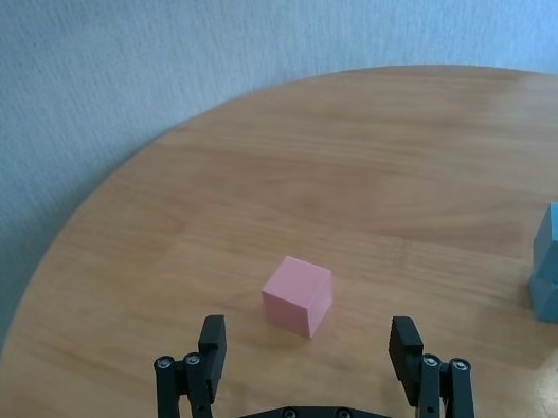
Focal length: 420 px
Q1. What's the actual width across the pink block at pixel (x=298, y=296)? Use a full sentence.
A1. To grasp the pink block at pixel (x=298, y=296), the gripper must open about 41 mm.

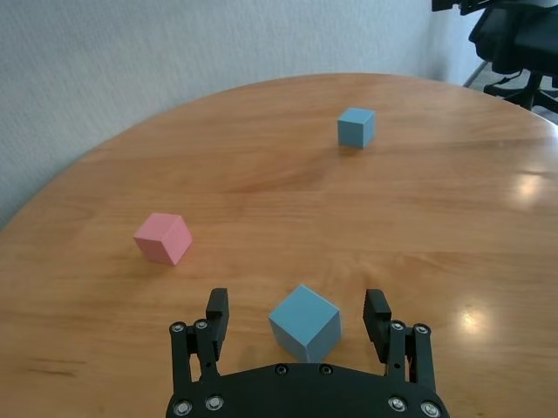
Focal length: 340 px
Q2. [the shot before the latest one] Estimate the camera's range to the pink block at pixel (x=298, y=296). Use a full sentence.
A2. The depth at the pink block at pixel (x=298, y=296) is 229 mm.

